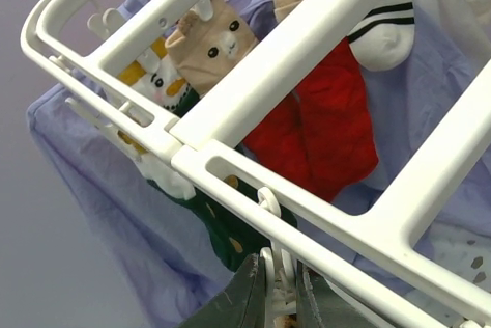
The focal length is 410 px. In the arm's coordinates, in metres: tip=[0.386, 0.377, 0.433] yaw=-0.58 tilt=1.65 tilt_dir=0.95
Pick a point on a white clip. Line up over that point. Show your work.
White clip: pixel (277, 262)
Where the gripper would land: (280, 265)
Error right in the picture ≈ 0.006 m
Error up in the picture ≈ -0.011 m
Picture right, in the arm's axes = (cos(yaw), sin(yaw)) = (cos(-0.58), sin(-0.58)) = (0.836, -0.548)
Picture up, in the arm's axes = (-sin(yaw), cos(yaw)) = (0.548, 0.836)
Move = error right · picture right + error up · picture up = 0.006 · (0.836, -0.548) + (-0.011) · (0.548, 0.836) = (-0.001, -0.012) m
New position = tip + move = (0.386, 0.377) + (-0.001, -0.012) = (0.385, 0.365) m
Distance to move = √((-0.001)² + (-0.012)²) = 0.012 m
Lined up already (within 0.02 m)? 0.012 < 0.02, so yes
